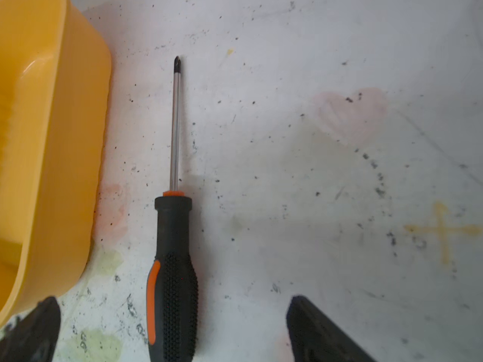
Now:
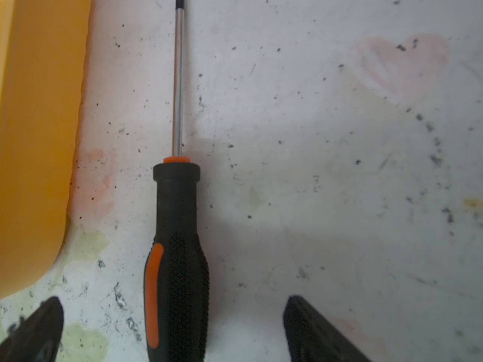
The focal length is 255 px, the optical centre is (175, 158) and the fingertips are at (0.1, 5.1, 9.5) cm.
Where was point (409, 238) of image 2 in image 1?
[360, 258]
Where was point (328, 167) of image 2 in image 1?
[294, 198]
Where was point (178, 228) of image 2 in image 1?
[172, 248]
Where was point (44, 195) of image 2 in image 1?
[74, 221]
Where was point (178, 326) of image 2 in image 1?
[171, 326]
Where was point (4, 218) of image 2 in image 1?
[46, 238]
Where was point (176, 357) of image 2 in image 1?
[169, 352]
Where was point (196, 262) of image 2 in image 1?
[186, 276]
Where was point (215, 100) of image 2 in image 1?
[205, 143]
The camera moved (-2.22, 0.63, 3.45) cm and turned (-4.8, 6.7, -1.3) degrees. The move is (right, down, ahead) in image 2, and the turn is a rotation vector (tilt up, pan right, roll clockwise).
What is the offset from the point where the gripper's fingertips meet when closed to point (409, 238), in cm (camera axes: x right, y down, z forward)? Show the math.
Match in image 1: (360, 258)
Lens distortion: small
Corrected for the turn = (360, 258) rotated by (4.8, -6.7, 1.3) degrees = (312, 231)
Parallax in x = 312 - 409 = -97 px
Pixels from centre = 312 - 175 = 137 px
Depth = (focal length · move right - pixels from centre · move ahead) / parallax = (255 · (-2.22) - 137 · 3.45) / (-97) = (-566.1 - 472.65) / (-97) = -1038.75 / (-97) = 10.7 cm
Right of the camera ≈ 9.8 cm
Down from the camera ≈ 3.1 cm
From the fingertips = (right, down, depth) - fingertips = (9.8, 3.1, 10.7) - (0.1, 5.1, 9.5) = (9.7, -2.0, 1.2) cm
Would the fingertips close on that exact spot? no
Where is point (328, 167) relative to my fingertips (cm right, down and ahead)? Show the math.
Match in image 1: (294, 198)
Lens distortion: small
Corrected for the turn = (294, 198) rotated by (4.8, -6.7, 1.3) degrees = (258, 177)
Parallax in x = 258 - 328 = -70 px
Pixels from centre = 258 - 175 = 83 px
Depth = (focal length · move right - pixels from centre · move ahead) / parallax = (255 · (-2.22) - 83 · 3.45) / (-70) = (-566.1 - 286.35) / (-70) = -852.45 / (-70) = 12.2 cm
Right of the camera = (x - centre x) · depth / focal length = (328 - 175) · 12.2 / 255 = 7.3 cm
Down from the camera = (y - centre y) · depth / focal length = (167 - 158) · 12.2 / 255 = 0.4 cm
From the fingertips = (right, down, depth) - fingertips = (7.3, 0.4, 12.2) - (0.1, 5.1, 9.5) = (7.2, -4.7, 2.7) cm
Would the fingertips close on that exact spot? no
